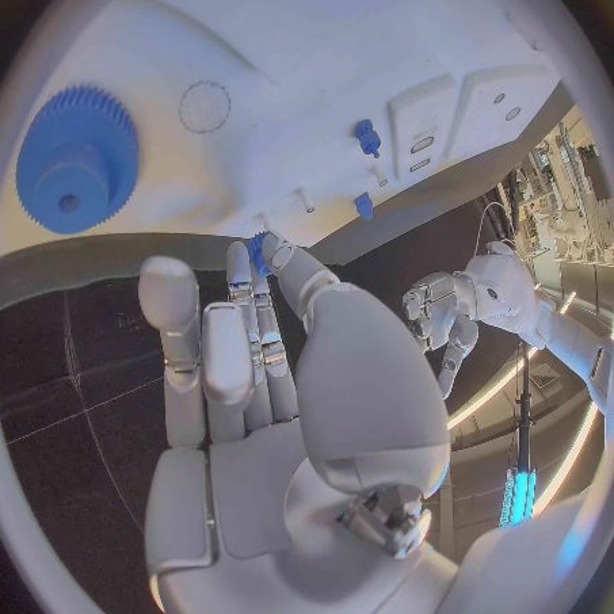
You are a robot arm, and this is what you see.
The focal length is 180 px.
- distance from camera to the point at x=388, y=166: 159 mm.
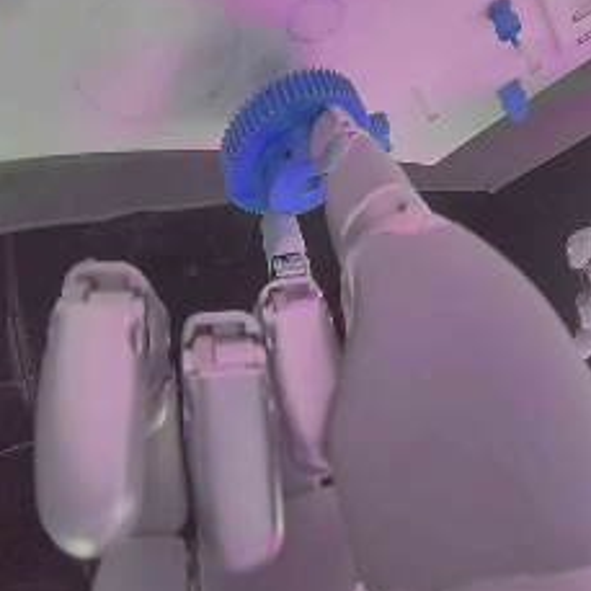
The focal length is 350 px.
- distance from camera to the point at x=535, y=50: 177 mm.
